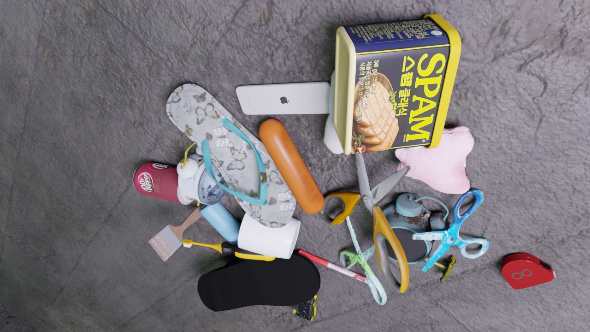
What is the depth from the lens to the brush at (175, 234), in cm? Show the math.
Opposite edges: (155, 251), (201, 214)
True span parallel to the image plane ≈ 10.6 cm
Span in the image = √((201 − 155)² + (251 − 214)²) = 59 px
Focal length ≈ 420 px
Depth = focal length × true span / span in the image = 420 × 10.6 / 59 = 75.5 cm
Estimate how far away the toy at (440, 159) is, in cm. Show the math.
Opposite edges: (394, 151), (471, 151)
True span parallel to the image plane ≈ 9.4 cm
Span in the image = 471 − 394 = 77 px
Depth = focal length × true span / span in the image = 420 × 9.4 / 77 = 51.3 cm
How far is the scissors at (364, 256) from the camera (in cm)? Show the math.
Opposite edges: (348, 216), (383, 304)
True span parallel to the image plane ≈ 15.1 cm
Span in the image = √((383 − 348)² + (304 − 216)²) = 95 px
Depth = focal length × true span / span in the image = 420 × 15.1 / 95 = 66.8 cm
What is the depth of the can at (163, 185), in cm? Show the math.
Opposite edges: (133, 185), (193, 200)
True span parallel to the image plane ≈ 11.3 cm
Span in the image = √((193 − 133)² + (200 − 185)²) = 62 px
Depth = focal length × true span / span in the image = 420 × 11.3 / 62 = 76.5 cm
